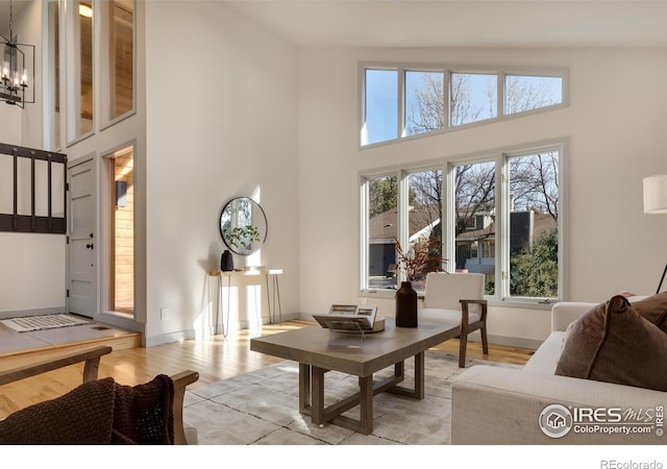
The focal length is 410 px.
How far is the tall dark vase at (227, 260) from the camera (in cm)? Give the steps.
Edge pixels: (227, 249), (227, 272)
True span ≈ 26.7 cm
Apparent span = 272 − 249 = 23 px
Distance = focal length × true span ÷ apparent span = 410 × 26.7 ÷ 23 = 476.0 cm
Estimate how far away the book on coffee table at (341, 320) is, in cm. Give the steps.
Edge pixels: (312, 315), (375, 319)
True span ≈ 38.1 cm
Apparent span = √((375 − 312)² + (319 − 315)²) = 63 px
Distance = focal length × true span ÷ apparent span = 410 × 38.1 ÷ 63 = 248.0 cm
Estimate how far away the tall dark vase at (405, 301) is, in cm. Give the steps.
Edge pixels: (406, 281), (406, 328)
True span ≈ 32.0 cm
Apparent span = 328 − 281 = 47 px
Distance = focal length × true span ÷ apparent span = 410 × 32.0 ÷ 47 = 279.1 cm
